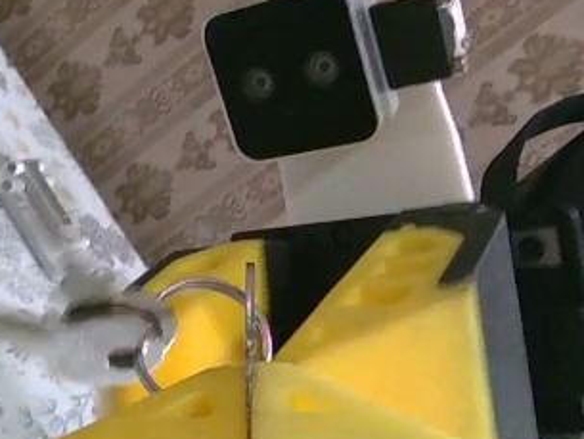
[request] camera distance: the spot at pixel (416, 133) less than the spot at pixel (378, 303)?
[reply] no
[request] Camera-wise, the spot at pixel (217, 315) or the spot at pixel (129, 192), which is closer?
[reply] the spot at pixel (217, 315)
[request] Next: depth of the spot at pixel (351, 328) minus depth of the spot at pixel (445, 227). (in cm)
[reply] -4.4 centimetres
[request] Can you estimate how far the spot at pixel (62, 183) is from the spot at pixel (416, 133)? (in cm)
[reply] 57.7 centimetres
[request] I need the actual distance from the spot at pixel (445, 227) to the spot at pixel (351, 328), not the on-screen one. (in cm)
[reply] 5.2 centimetres
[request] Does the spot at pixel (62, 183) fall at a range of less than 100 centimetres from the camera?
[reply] yes
